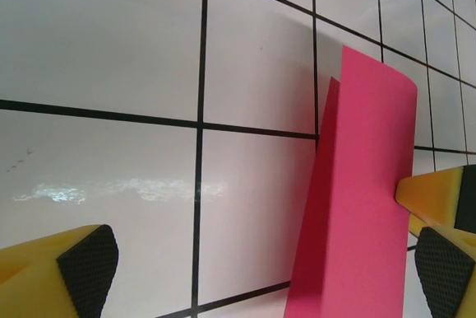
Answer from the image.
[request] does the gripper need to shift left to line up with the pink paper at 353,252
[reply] no
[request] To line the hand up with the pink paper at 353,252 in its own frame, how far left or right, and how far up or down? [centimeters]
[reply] 5.0cm to the right, 7.2cm down
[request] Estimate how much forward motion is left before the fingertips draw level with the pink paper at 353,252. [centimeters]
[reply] approximately 6.1cm
